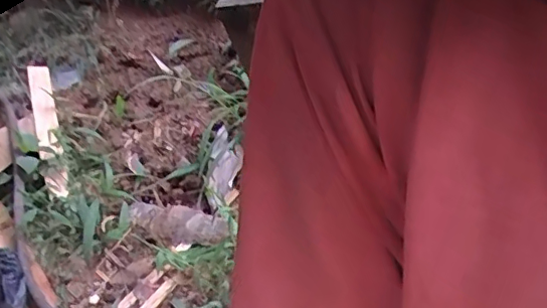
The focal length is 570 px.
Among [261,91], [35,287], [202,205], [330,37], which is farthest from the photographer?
[202,205]

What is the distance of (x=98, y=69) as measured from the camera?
186.2 centimetres

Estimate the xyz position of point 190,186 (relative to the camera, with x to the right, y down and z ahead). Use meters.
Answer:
(-0.189, 0.075, 1.311)

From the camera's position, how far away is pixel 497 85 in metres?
0.221

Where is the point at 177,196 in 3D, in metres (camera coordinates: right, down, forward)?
(-0.221, 0.098, 1.322)

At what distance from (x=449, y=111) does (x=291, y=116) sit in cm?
8.4

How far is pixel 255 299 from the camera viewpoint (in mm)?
326

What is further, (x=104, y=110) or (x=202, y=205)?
(x=104, y=110)

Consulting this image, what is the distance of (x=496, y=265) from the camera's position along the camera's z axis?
0.235 m

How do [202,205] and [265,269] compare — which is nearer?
[265,269]

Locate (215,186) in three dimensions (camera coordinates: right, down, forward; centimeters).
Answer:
(-12.8, 7.2, 127.1)

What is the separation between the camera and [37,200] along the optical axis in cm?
129.3

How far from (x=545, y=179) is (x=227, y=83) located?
146.4cm

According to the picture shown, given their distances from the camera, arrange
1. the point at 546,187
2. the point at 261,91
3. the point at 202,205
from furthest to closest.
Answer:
the point at 202,205, the point at 261,91, the point at 546,187

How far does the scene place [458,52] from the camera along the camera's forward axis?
0.224 meters

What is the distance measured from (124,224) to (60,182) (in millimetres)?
228

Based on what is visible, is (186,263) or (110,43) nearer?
(186,263)

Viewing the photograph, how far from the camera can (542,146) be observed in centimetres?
21.6

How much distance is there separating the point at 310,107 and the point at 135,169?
122.5 cm

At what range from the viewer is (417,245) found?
25.2cm

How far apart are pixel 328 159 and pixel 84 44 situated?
1905 millimetres

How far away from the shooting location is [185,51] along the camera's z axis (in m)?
1.757

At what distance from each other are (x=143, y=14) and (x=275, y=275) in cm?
186.1
